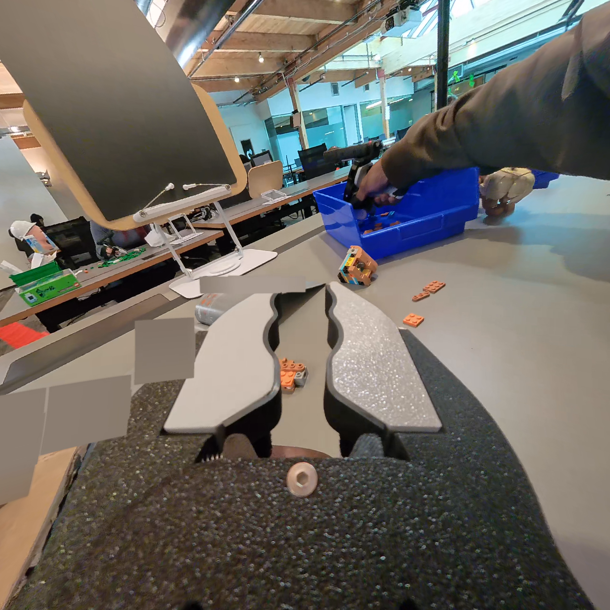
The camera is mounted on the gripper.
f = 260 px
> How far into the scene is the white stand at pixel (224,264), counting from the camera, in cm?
Its depth is about 60.4 centimeters.
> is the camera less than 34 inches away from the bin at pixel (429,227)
Yes
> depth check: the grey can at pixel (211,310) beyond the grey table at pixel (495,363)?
Yes
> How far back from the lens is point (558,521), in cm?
12.7 centimeters from the camera.
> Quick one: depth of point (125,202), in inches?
Estimated at 19.1 inches.
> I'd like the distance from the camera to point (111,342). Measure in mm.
I'd estimate 418 millimeters.
